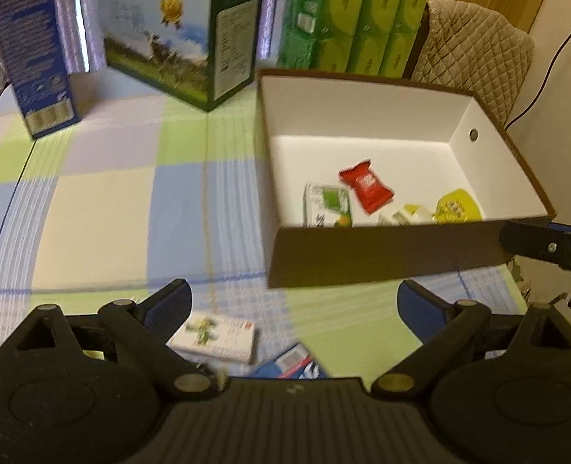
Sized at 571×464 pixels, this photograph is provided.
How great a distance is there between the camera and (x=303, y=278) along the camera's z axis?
35.2cm

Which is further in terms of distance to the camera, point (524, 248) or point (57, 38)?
point (57, 38)

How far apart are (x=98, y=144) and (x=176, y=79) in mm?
159

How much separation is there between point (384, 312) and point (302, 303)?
9.3 cm

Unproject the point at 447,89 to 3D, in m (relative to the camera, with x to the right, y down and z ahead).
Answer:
(0.244, -0.211, 0.451)

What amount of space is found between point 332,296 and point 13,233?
40.6 centimetres

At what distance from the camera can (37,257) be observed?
0.339 metres

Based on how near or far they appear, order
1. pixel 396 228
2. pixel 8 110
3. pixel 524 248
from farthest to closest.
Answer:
pixel 8 110
pixel 396 228
pixel 524 248

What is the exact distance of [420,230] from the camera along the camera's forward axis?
0.973ft

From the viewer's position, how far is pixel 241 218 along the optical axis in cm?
41.5

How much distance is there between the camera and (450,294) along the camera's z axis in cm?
38.9

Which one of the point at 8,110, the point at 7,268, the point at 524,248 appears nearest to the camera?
the point at 524,248

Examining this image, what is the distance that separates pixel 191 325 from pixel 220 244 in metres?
0.111

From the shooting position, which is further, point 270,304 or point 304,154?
point 304,154

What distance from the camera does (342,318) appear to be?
35.9cm

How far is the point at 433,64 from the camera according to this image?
646mm

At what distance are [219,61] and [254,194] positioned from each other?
8.27 inches

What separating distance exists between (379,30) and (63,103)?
51.5 centimetres

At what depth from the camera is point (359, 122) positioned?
0.492 m

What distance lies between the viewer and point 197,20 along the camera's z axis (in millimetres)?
391

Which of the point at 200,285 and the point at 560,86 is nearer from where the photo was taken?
the point at 200,285

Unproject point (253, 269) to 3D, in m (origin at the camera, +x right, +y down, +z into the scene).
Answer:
(-0.035, 0.041, 0.379)

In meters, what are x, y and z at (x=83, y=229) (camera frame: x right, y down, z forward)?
(-0.245, 0.001, 0.372)
